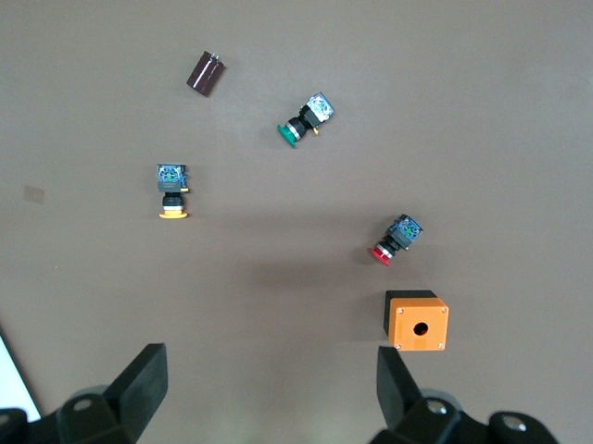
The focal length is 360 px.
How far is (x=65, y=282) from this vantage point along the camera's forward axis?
1.864 feet

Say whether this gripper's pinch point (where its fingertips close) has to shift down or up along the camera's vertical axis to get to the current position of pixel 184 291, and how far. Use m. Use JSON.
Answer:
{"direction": "down", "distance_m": 0.050}

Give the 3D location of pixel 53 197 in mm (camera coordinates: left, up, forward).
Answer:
(373, 39, 539)

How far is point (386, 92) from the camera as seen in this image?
512 millimetres

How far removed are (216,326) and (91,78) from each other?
0.416m

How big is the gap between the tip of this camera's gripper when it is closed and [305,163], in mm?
398

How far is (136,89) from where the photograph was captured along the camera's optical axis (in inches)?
19.99

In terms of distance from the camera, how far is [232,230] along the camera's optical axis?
0.554 m

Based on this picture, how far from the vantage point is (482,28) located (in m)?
0.495

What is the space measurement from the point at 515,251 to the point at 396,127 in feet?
0.910

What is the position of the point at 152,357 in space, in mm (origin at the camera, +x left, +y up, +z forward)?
(56, -51, 135)

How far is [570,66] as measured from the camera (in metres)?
0.507

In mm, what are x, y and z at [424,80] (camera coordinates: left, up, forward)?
(-180, 204, 509)

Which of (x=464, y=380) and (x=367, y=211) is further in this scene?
(x=464, y=380)

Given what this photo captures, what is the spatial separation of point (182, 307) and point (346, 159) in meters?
0.351

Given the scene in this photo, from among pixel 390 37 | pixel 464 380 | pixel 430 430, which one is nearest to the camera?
pixel 430 430

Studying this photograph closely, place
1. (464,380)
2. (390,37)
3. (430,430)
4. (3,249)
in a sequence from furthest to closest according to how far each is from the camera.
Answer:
(464,380) → (3,249) → (390,37) → (430,430)

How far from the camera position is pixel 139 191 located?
0.539 meters

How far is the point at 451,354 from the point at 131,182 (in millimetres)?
588

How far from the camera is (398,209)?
0.549 m

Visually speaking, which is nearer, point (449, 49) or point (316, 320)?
point (449, 49)

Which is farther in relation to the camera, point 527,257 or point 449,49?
point 527,257

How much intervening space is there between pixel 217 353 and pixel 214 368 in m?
0.029

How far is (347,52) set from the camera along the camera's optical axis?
500 millimetres

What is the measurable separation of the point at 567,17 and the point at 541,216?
283mm

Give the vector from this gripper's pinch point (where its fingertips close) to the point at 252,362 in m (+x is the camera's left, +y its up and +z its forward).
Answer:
(0.067, -0.174, 0.438)

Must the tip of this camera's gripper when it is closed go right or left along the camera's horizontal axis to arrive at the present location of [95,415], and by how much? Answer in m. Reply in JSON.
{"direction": "left", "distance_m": 0.049}
